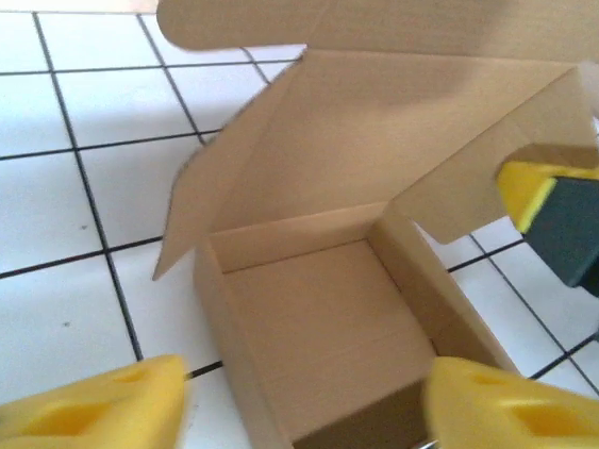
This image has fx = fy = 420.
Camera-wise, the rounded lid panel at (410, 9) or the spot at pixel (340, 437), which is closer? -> The rounded lid panel at (410, 9)
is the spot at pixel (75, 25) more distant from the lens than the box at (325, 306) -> Yes
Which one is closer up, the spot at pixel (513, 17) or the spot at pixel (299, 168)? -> The spot at pixel (513, 17)
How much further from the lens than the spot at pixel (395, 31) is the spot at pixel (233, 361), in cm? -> Approx. 10.8cm
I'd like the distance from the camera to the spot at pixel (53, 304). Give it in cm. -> Approx. 25.3cm
